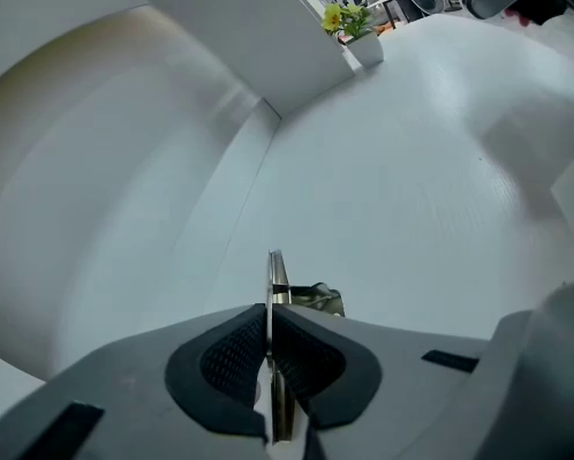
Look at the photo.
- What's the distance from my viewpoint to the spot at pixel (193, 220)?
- Around 235 mm
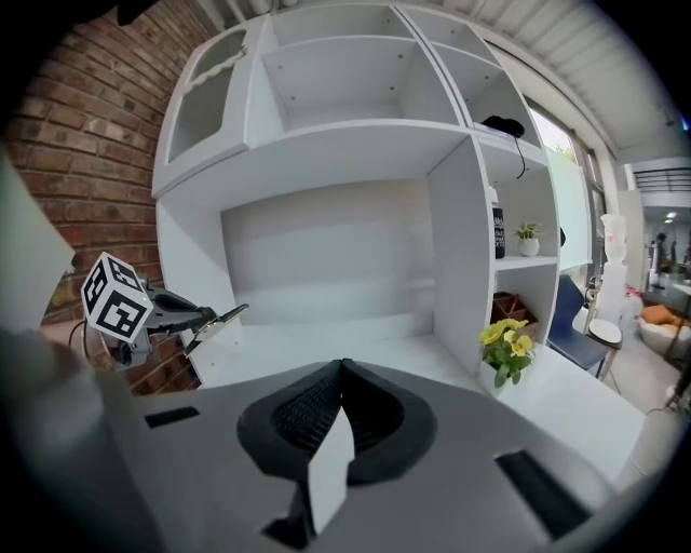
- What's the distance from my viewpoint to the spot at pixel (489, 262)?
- Around 232 mm
